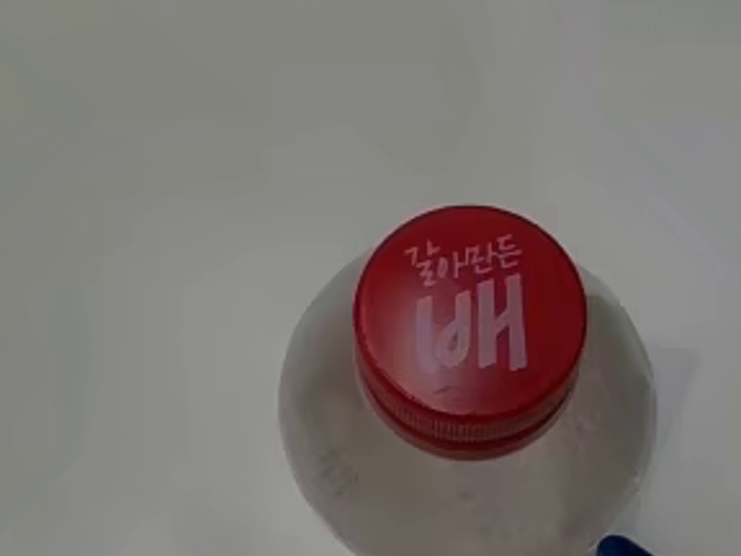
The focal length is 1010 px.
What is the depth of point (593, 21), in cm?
35.8
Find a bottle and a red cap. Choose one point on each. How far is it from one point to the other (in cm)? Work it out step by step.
Bottle: pixel (466, 397), depth ≈ 12.6 cm
Red cap: pixel (454, 328), depth ≈ 12.9 cm
Offset in the image plane ≈ 0.9 cm
Depth offset = 12.9 - 12.6 = 0.3 cm
Straight-line distance = √(offset in the image plane² + depth offset²) = √(0.9² + 0.3²) = 0.9 cm
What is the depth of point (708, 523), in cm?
30.3
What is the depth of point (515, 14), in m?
0.365
